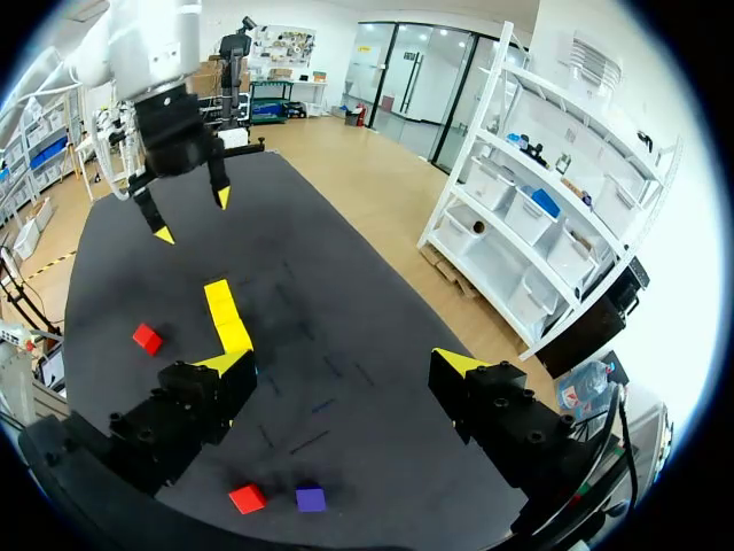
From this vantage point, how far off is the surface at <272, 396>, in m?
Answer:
0.27 metres
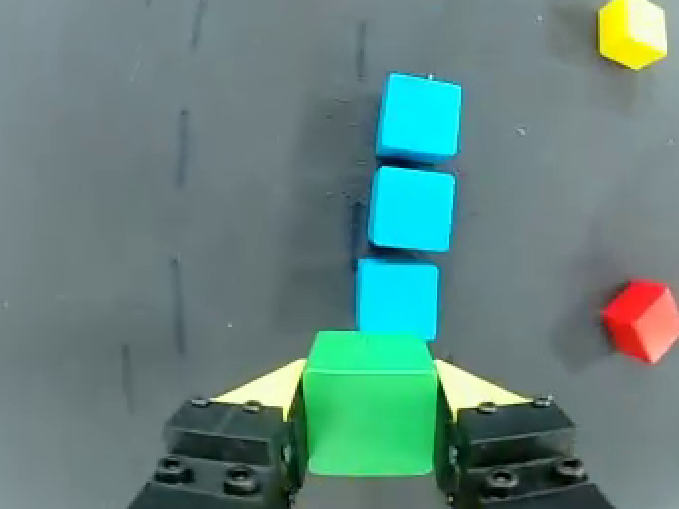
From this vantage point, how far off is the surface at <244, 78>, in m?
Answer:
0.18 metres
